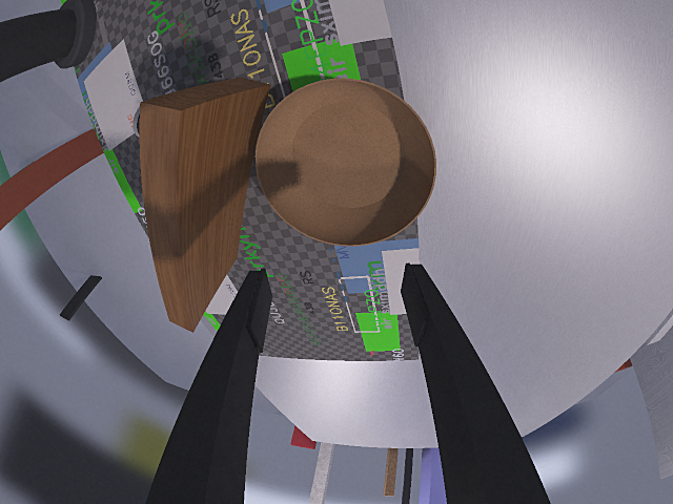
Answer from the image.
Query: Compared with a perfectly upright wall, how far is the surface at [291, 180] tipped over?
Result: 48 deg
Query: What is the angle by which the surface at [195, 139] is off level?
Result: 90 deg
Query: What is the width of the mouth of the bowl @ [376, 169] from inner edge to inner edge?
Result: 5 inches
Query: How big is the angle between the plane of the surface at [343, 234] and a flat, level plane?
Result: 70 deg
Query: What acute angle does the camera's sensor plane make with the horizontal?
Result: 40 deg
